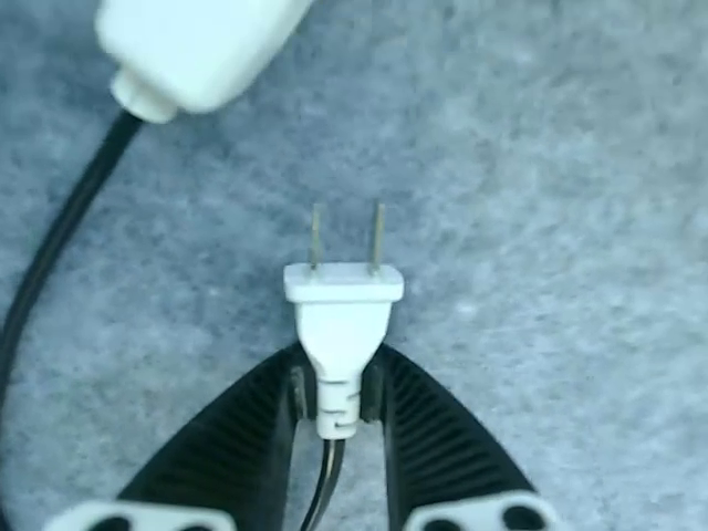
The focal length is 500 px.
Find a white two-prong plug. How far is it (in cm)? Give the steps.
Location: (343, 299)
Edge pixels: (296, 330), (391, 308)
Size in pixels = √((391 − 296)² + (330 − 308)²) = 98 px
Real size ≈ 2.2 cm
Depth = focal length × real size ÷ size in pixels = 500 × 2.2 ÷ 98 = 11.2 cm
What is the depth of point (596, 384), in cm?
13.8
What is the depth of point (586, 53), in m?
0.110
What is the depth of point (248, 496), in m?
0.083
